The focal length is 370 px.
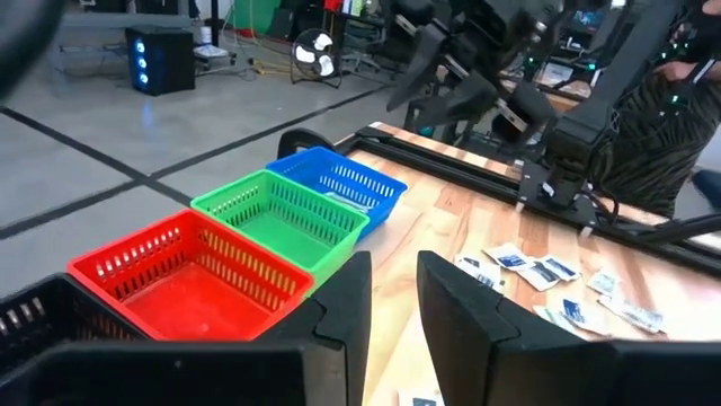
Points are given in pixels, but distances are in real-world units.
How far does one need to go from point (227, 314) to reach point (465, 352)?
29.4cm

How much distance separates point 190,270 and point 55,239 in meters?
1.56

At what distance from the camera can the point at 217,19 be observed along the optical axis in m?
4.16

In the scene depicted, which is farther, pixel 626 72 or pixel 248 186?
pixel 626 72

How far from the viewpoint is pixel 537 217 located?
59.8 centimetres

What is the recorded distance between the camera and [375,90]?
14.293ft

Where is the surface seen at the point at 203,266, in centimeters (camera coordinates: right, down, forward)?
(-15.8, 5.9, 36.0)

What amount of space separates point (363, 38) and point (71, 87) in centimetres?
326.5

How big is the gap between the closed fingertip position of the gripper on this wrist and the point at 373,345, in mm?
239

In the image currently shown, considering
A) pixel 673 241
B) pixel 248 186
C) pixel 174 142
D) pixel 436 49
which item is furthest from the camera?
pixel 174 142

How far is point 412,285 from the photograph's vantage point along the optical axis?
0.40m

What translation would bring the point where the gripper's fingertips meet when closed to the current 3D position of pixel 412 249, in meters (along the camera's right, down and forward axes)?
(0.053, 0.035, 0.351)

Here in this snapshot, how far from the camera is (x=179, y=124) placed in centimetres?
264.5

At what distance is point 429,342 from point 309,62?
422.5cm

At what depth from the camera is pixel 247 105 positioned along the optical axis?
3.25m

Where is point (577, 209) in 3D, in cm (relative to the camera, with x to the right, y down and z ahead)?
(35.2, 0.4, 59.6)

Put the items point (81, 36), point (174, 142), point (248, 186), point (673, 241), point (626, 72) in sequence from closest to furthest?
point (248, 186) < point (626, 72) < point (673, 241) < point (174, 142) < point (81, 36)

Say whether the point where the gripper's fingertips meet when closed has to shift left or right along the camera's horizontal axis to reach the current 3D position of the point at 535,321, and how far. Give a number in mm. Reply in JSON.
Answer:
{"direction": "right", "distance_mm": 21}

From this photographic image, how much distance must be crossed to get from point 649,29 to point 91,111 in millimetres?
3141

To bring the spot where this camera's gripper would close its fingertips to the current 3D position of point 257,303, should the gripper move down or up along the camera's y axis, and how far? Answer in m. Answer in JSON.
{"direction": "down", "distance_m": 0.071}

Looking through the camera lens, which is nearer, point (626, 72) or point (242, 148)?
point (626, 72)

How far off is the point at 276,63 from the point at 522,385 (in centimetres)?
472.1

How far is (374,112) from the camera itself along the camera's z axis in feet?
12.14

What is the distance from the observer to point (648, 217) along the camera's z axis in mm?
669

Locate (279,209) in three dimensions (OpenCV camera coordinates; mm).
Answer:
(-102, 3, 448)

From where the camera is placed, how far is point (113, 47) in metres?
3.02

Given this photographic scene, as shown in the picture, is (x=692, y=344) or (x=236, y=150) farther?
(x=236, y=150)
